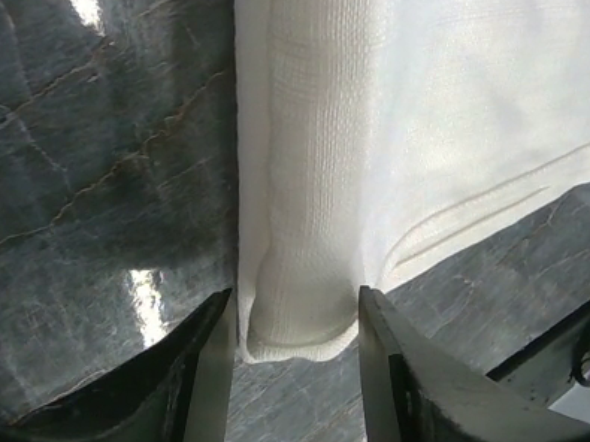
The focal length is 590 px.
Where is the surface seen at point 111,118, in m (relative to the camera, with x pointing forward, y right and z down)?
(0.117, -0.037, -0.020)

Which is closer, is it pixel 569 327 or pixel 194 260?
pixel 194 260

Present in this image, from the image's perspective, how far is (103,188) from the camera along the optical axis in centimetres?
12.5

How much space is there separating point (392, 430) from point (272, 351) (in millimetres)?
71

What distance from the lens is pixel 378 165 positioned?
0.500 ft

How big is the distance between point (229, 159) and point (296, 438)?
14.9cm

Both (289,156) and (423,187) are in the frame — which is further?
(423,187)

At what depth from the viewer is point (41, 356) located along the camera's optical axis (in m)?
0.14

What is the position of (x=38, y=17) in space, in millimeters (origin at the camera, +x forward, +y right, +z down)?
(99, -43, -34)

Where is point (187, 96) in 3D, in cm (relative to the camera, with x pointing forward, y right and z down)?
(12.5, -2.3, -2.7)

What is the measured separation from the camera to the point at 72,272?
13.2 cm

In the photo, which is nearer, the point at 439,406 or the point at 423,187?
the point at 439,406

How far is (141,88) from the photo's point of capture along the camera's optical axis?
11.8 centimetres

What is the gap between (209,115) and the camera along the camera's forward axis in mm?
131

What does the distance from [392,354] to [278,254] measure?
0.174ft

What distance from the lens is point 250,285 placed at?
159 millimetres

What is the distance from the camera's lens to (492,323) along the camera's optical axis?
1.015 ft

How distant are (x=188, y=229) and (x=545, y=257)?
225 mm

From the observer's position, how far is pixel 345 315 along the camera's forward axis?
0.515 feet

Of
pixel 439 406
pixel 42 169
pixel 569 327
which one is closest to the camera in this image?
pixel 439 406

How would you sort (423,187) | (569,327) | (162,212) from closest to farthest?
1. (162,212)
2. (423,187)
3. (569,327)
